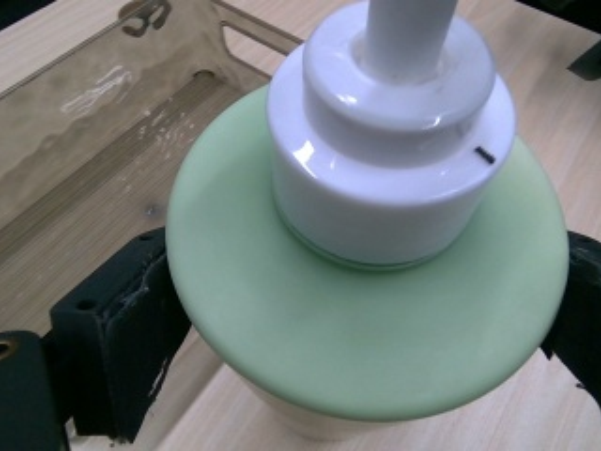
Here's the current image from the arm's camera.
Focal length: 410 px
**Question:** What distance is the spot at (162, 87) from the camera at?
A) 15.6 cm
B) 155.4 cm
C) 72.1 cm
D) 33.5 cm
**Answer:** D

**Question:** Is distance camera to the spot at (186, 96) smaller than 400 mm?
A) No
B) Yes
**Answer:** B

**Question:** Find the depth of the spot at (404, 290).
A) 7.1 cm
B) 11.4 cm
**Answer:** A

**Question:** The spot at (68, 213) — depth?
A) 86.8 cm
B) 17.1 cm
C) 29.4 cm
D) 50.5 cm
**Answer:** C

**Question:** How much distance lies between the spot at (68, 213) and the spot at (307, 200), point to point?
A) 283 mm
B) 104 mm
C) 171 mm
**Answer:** A

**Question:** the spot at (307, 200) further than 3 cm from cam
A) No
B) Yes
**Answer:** B

